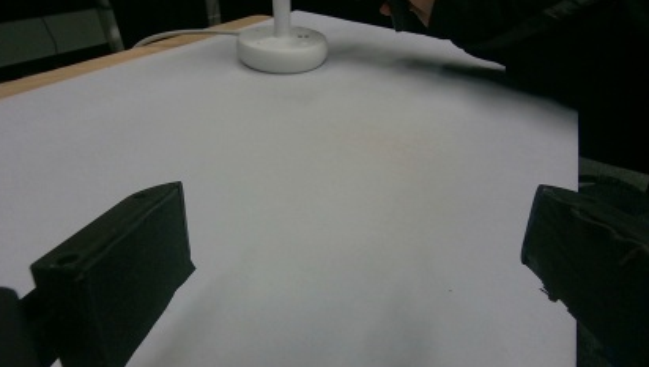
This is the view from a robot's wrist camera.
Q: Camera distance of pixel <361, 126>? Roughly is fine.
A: approx. 32 cm
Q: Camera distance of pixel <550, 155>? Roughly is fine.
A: approx. 30 cm
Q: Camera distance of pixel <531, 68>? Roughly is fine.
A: approx. 38 cm
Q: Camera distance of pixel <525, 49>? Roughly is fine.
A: approx. 36 cm
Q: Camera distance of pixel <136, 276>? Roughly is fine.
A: approx. 7 cm
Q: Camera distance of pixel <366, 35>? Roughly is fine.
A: approx. 57 cm
